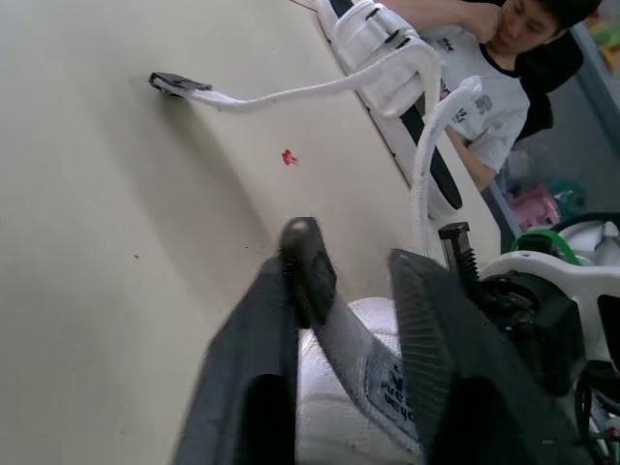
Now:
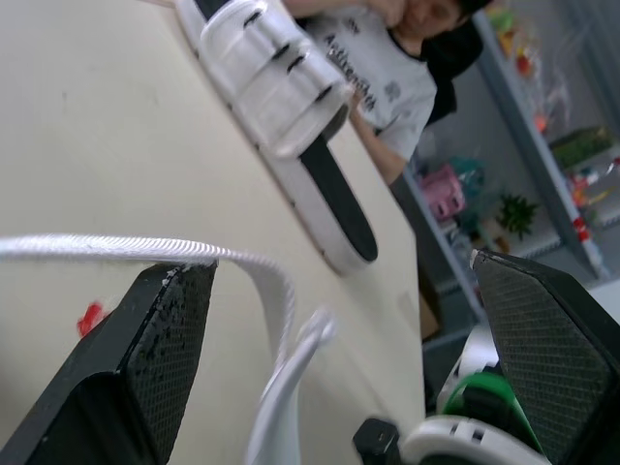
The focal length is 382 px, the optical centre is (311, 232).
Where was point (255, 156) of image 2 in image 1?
[368, 117]
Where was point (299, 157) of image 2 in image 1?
[400, 118]
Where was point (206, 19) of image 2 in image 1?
[339, 16]
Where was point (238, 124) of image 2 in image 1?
[356, 93]
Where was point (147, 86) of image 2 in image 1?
[303, 54]
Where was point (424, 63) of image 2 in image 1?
[518, 78]
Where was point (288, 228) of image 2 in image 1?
[390, 169]
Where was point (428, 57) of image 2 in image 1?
[522, 72]
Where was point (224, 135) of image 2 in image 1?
[346, 96]
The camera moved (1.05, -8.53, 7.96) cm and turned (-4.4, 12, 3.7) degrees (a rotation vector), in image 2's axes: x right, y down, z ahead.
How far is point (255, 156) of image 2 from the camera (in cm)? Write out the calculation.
In image 1: (368, 117)
Lens distortion: small
Without the rotation = (368, 117) rotated by (4.4, -12, -3.7) degrees = (279, 84)
Shift in y = 84 - 156 = -72 px
Pixels from centre = 84 - 232 = -148 px
Depth = (focal length · move down - pixels from centre · move ahead) / shift = (382 · (-8.53) - (-148) · 7.96) / (-72) = (-3258.46 - (-1178.08)) / (-72) = -2080.38 / (-72) = 28.9 cm
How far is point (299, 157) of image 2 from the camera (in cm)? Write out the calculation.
In image 1: (400, 118)
Lens distortion: small
Without the rotation = (400, 118) rotated by (4.4, -12, -3.7) degrees = (311, 85)
Shift in y = 85 - 157 = -72 px
Pixels from centre = 85 - 232 = -147 px
Depth = (focal length · move down - pixels from centre · move ahead) / shift = (382 · (-8.53) - (-147) · 7.96) / (-72) = (-3258.46 - (-1170.12)) / (-72) = -2088.34 / (-72) = 29.0 cm
